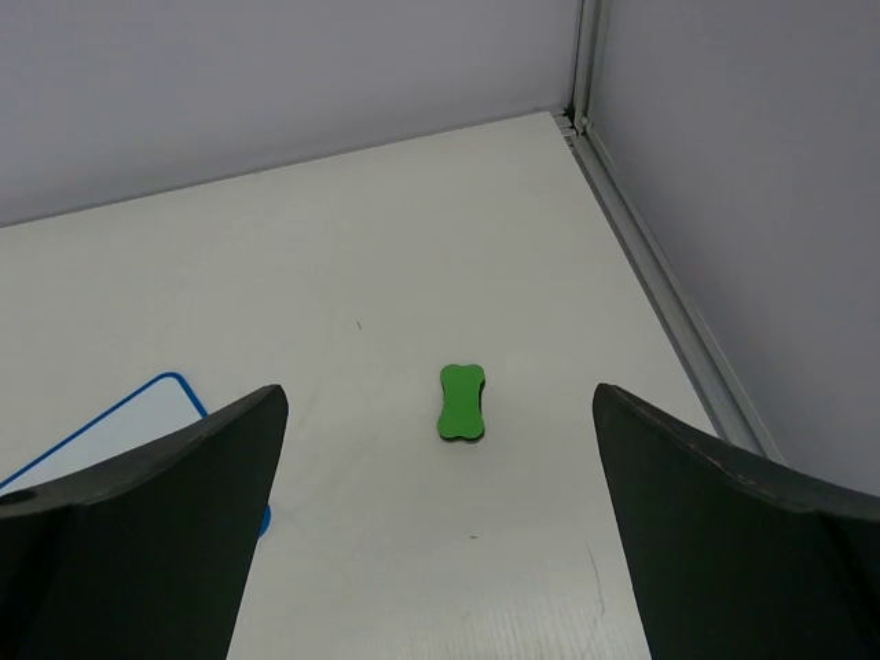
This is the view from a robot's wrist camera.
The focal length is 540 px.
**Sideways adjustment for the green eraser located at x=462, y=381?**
Probably 2.0 cm to the right.

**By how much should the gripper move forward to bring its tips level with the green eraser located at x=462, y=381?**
It's 20.0 cm.

